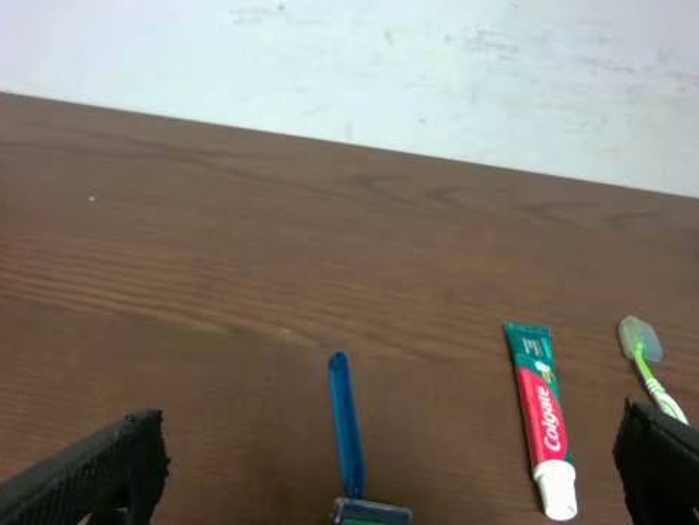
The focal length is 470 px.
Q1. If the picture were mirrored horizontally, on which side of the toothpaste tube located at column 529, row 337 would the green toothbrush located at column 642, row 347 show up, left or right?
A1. left

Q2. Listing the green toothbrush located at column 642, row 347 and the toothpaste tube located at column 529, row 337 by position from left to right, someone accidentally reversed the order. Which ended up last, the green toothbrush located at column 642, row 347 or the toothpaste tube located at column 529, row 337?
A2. the toothpaste tube

